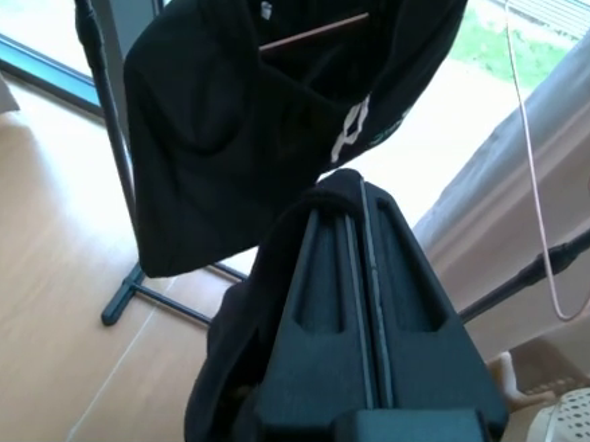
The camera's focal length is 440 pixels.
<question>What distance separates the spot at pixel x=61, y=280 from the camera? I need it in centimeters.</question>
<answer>127.3</answer>
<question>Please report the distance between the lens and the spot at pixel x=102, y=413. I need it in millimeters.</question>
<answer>1125</answer>
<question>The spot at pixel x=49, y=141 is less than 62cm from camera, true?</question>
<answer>no</answer>
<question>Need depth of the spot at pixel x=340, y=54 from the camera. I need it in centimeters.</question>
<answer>49.1</answer>
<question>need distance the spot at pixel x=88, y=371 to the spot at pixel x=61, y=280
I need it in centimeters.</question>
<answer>27.8</answer>
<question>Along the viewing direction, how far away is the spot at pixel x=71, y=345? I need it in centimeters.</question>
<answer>119.3</answer>
